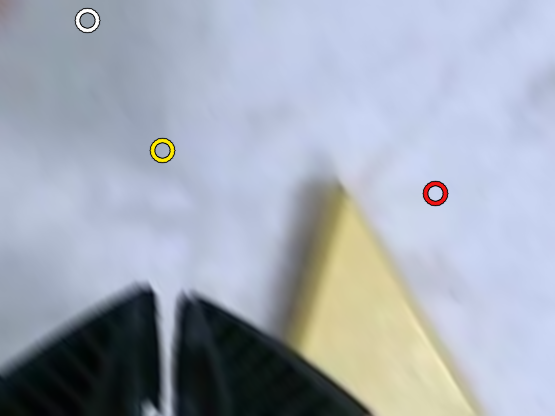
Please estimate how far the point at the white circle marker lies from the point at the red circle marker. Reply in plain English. Roughly 0.066 metres.
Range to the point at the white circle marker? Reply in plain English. The point at the white circle marker sits about 0.134 metres away.
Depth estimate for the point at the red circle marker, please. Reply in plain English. Roughly 0.147 metres from the viewpoint.
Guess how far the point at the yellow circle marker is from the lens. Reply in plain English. The camera is 0.141 metres from the point at the yellow circle marker.
